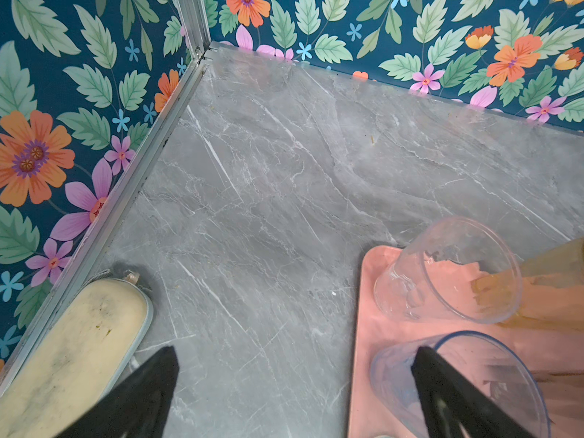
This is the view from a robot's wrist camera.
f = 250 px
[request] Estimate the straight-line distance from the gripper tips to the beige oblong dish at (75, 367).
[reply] My estimate: 10.0 inches.
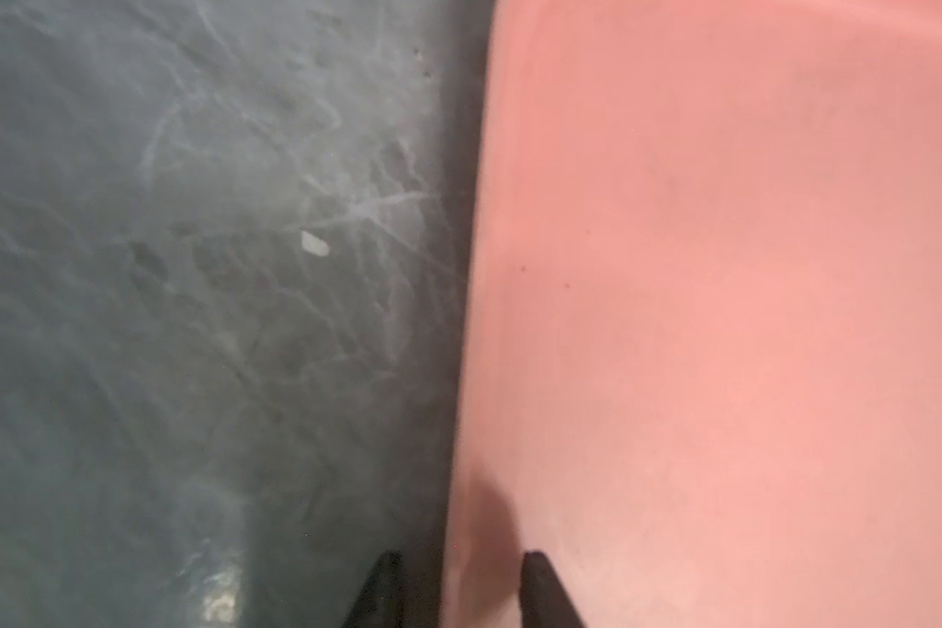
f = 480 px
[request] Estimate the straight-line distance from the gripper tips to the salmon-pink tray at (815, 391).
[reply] My estimate: 3.4 inches.
